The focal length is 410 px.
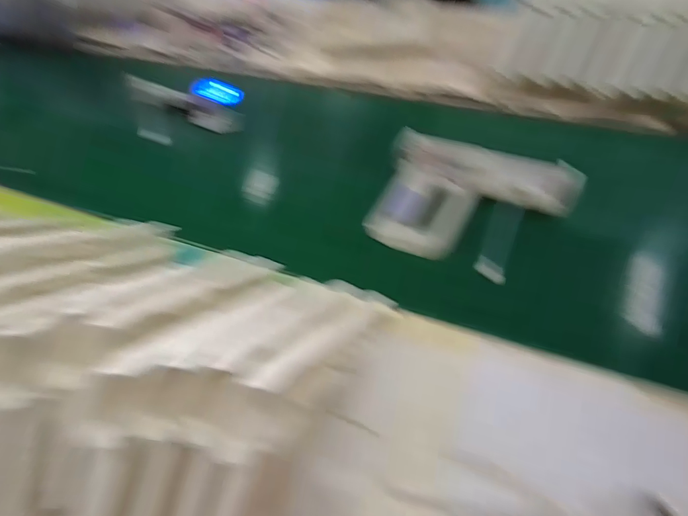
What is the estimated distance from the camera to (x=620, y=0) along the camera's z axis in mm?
600

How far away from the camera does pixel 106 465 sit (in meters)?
0.298

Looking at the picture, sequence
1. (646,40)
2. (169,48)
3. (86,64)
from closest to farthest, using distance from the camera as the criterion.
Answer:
(646,40) < (169,48) < (86,64)

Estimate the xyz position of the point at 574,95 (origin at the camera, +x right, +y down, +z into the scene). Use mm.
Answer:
(357, -251, 640)

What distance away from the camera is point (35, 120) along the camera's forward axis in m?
1.505

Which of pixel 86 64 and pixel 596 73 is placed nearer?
pixel 596 73

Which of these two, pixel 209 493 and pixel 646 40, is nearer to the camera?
pixel 209 493

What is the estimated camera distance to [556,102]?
2.150 ft

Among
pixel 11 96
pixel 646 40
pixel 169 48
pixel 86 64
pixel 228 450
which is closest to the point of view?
pixel 228 450

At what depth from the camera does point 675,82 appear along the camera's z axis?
1.978ft

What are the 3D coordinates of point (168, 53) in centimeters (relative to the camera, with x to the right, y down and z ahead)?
(-38.5, -44.8, 90.5)

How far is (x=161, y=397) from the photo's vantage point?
26.2 cm

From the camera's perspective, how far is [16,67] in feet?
4.380

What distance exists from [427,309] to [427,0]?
657mm

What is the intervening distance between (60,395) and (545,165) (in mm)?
556

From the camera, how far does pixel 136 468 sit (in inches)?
11.30

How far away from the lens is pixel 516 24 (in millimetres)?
693

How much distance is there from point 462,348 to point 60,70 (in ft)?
5.593

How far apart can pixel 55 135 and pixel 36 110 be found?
115 millimetres

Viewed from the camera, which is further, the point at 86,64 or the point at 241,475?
the point at 86,64

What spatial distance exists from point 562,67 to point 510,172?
0.726 ft

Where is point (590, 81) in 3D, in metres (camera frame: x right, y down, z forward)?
(0.372, -0.266, 0.623)

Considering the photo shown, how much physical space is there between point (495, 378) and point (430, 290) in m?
0.370
